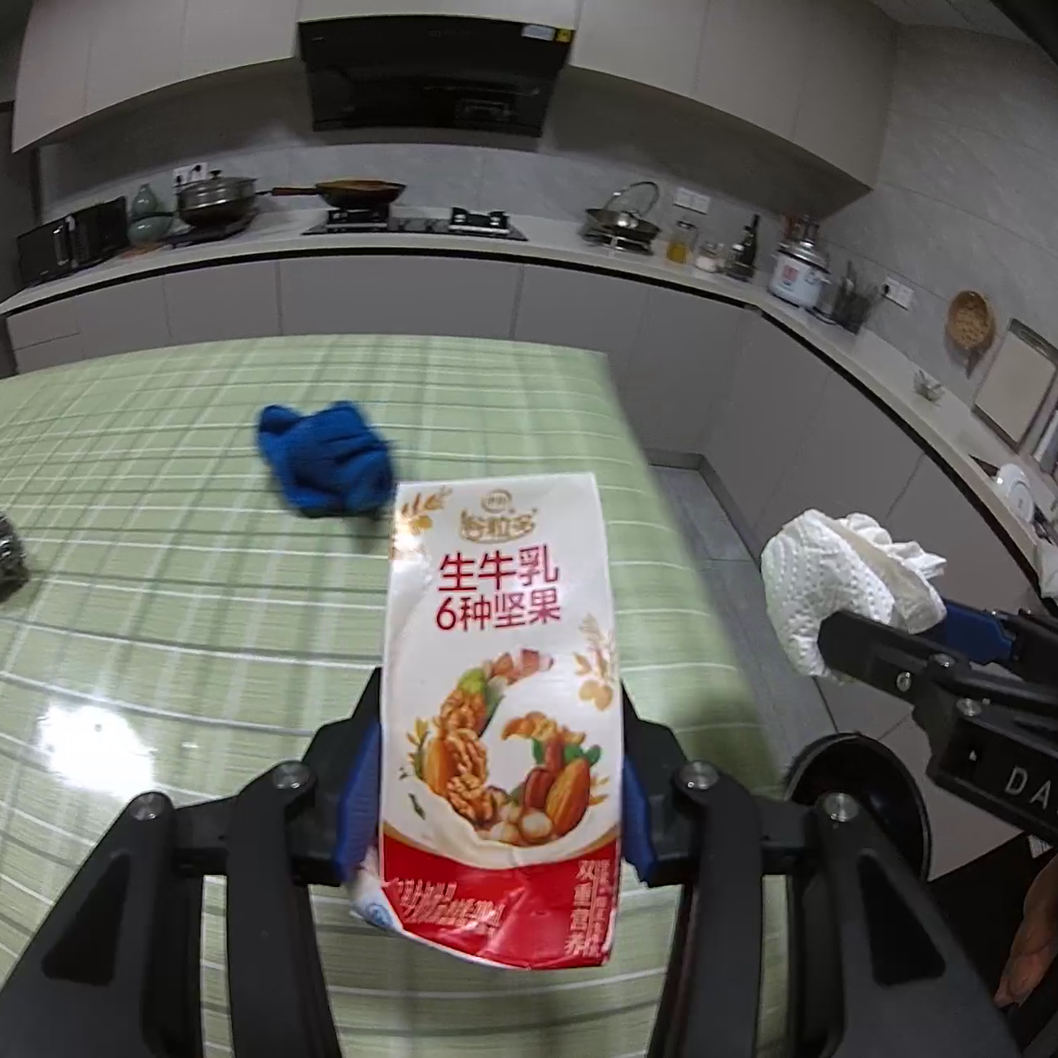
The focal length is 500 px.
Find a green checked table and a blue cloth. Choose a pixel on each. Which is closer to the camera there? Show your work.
Green checked table: at (139, 587), depth ≈ 21.4 cm
Blue cloth: at (326, 459), depth ≈ 25.3 cm
Depths: 21.4 < 25.3
Closer to the camera: green checked table
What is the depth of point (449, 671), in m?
0.10
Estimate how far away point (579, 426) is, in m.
0.36
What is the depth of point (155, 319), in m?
1.27
